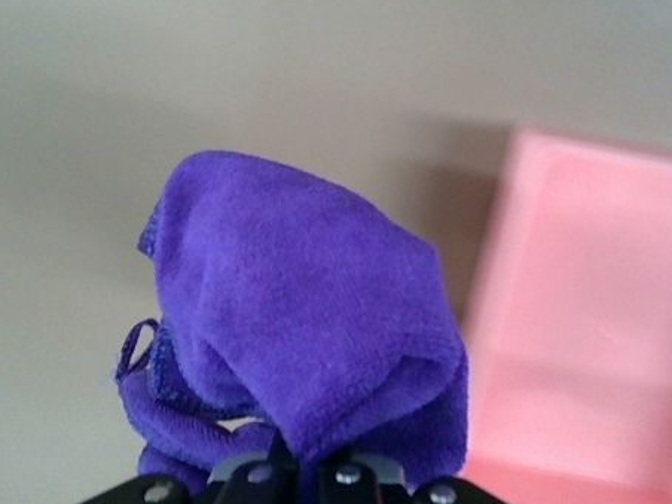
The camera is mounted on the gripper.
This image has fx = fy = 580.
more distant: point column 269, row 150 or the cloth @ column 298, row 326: Point column 269, row 150
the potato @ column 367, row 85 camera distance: Potato not visible
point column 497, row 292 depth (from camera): 45.5 cm
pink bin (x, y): column 653, row 356
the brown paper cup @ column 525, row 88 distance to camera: Not found
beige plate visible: No
